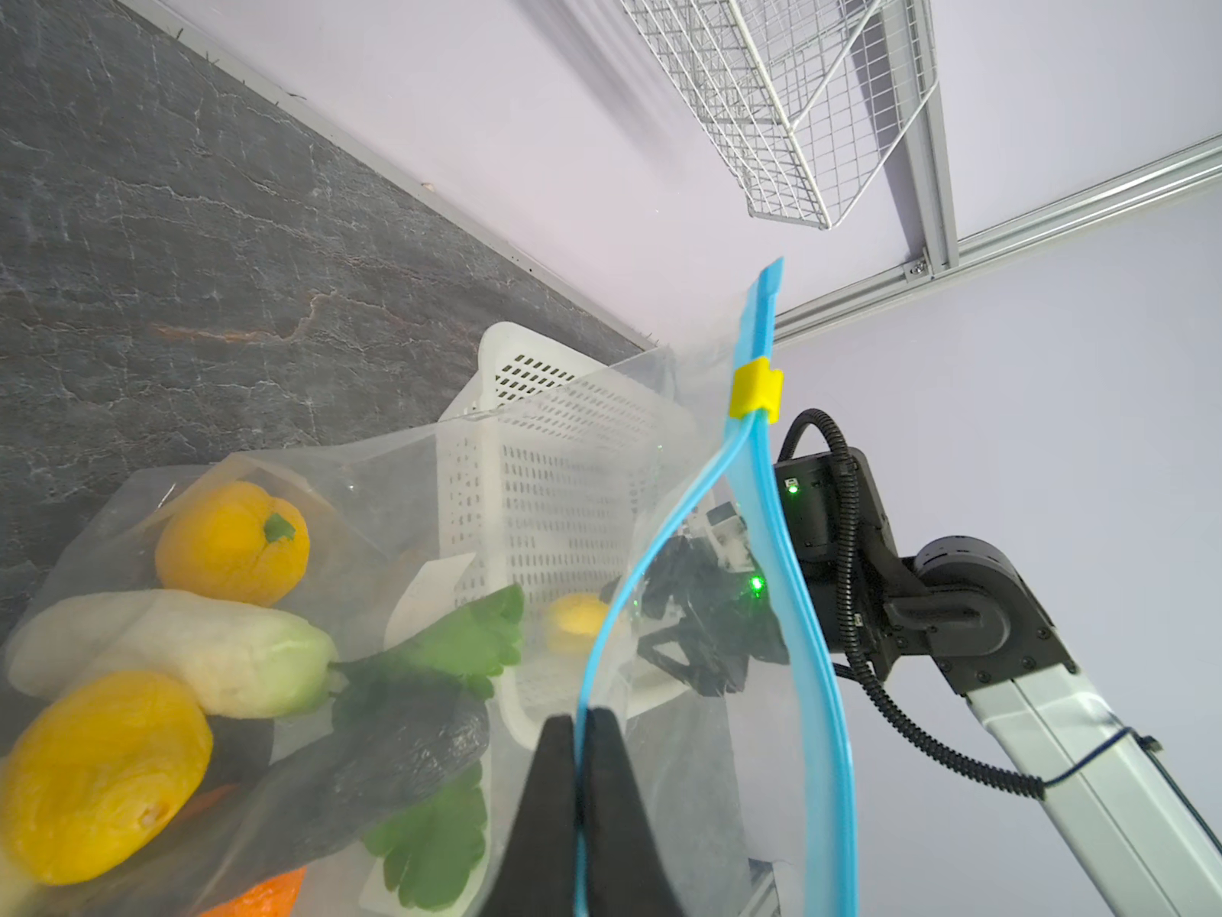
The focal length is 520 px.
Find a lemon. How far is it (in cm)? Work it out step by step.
Location: (108, 759)
Opposite edges: (36, 718), (162, 828)
Size in pixels = sqrt((162 - 36)^2 + (828 - 718)^2) = 167 px
Actual size ≈ 5.5 cm
Distance = focal length * actual size / size in pixels = 520 * 5.5 / 167 = 17.1 cm
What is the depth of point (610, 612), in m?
0.094
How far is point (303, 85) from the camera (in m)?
0.413
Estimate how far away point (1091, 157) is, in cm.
56.6
